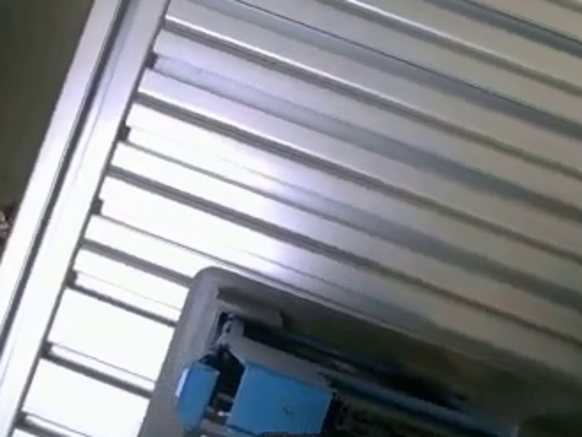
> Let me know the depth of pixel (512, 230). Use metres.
Around 0.360 metres.
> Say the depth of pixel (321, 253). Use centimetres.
I'd say 35.6 centimetres.
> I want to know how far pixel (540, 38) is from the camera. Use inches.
Depth: 14.3 inches.
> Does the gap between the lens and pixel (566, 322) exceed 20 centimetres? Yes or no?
yes
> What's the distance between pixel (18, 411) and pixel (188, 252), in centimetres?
12.2 centimetres
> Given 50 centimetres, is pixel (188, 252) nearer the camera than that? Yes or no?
yes
